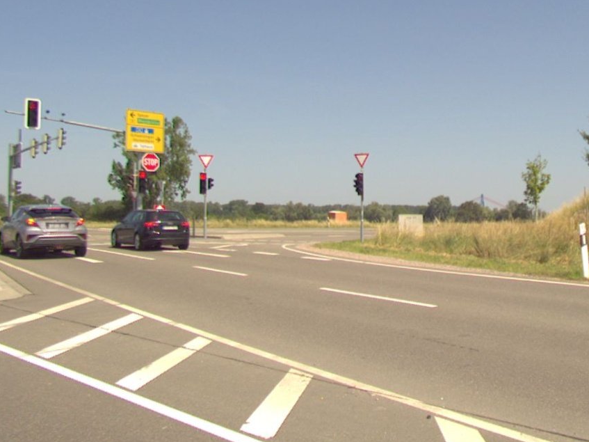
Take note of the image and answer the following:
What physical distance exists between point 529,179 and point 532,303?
3294 cm

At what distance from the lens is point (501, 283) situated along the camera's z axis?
12.9 meters

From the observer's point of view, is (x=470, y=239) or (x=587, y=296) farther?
(x=470, y=239)

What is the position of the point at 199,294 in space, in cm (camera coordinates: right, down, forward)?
(-156, 121, 1226)

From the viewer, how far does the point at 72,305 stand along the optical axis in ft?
37.2

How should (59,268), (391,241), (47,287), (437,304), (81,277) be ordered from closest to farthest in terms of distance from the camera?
(437,304)
(47,287)
(81,277)
(59,268)
(391,241)

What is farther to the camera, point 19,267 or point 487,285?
point 19,267

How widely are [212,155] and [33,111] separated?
360 inches

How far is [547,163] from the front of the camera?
135 ft

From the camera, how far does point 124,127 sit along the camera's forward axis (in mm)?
35550

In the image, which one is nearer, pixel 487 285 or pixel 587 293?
pixel 587 293

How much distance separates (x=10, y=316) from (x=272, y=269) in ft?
25.0

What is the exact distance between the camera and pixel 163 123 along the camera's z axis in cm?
3710

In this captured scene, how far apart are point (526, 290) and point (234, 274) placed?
267 inches

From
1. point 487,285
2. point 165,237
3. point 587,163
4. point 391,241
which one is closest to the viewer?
point 487,285

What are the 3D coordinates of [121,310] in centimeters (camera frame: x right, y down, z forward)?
(-242, 124, 1049)

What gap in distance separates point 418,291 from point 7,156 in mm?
49016

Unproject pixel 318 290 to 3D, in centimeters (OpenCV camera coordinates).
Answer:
(45, 119, 1229)

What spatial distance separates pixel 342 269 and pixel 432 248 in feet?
25.0

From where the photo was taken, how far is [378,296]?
11465mm

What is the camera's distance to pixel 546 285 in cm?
1230

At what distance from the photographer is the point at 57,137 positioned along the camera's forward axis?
47.3 m

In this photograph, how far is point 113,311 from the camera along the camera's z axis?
419 inches
